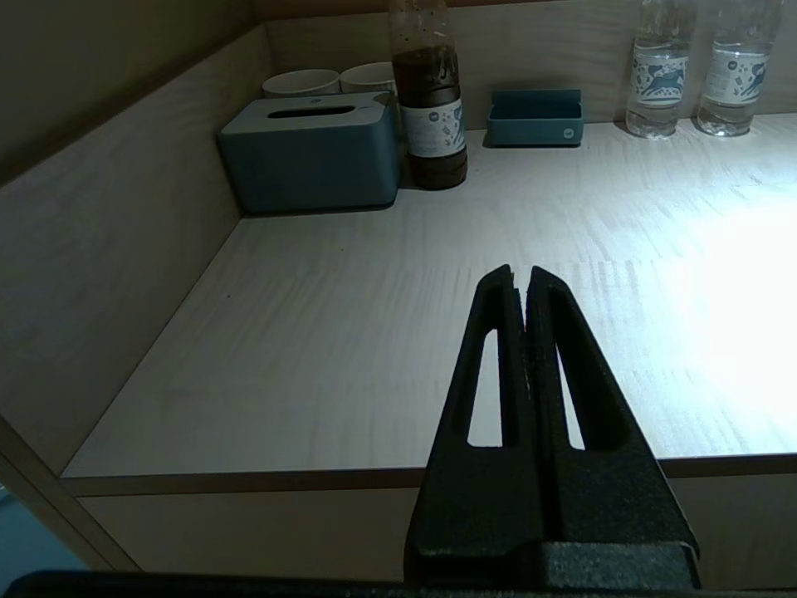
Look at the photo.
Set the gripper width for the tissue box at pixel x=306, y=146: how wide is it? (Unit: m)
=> Roughly 0.167 meters.
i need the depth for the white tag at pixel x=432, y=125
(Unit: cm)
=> Roughly 54.0 centimeters.
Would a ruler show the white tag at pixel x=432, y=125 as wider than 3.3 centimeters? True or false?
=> True.
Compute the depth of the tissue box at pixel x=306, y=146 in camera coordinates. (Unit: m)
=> Roughly 0.514 meters.
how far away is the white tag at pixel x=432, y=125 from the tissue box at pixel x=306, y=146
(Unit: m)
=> Roughly 0.123 meters.
